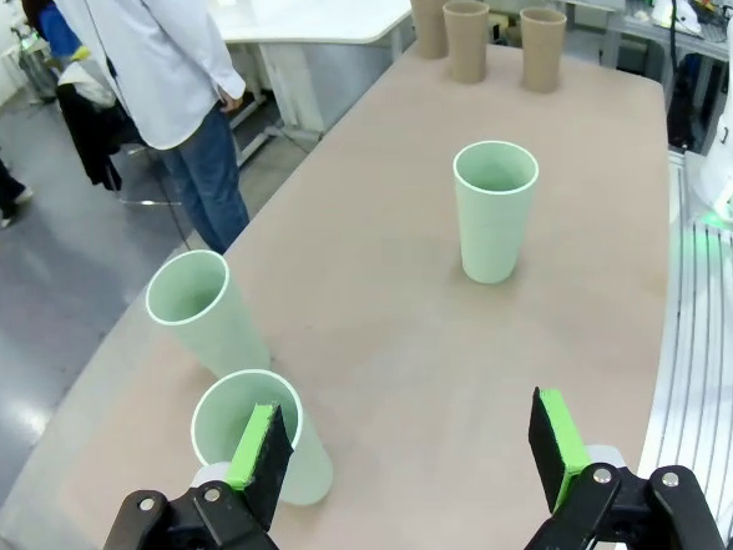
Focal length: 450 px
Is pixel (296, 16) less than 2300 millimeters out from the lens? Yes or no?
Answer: Yes
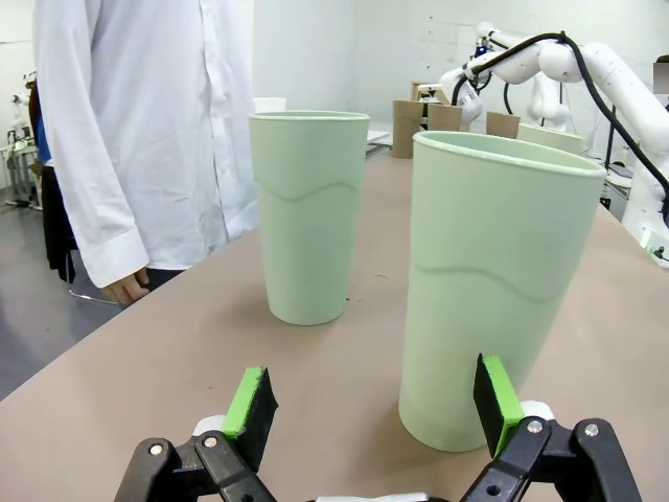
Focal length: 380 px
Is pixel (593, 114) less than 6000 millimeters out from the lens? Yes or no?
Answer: Yes
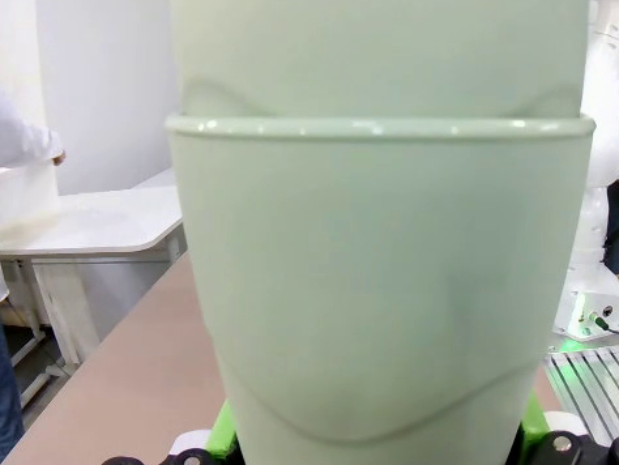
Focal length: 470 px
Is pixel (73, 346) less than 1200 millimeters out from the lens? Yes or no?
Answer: No
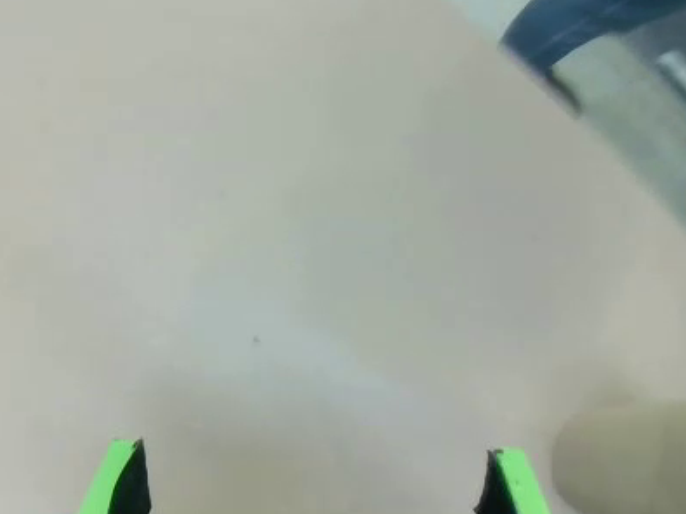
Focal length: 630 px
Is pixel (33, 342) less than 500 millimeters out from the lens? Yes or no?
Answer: Yes
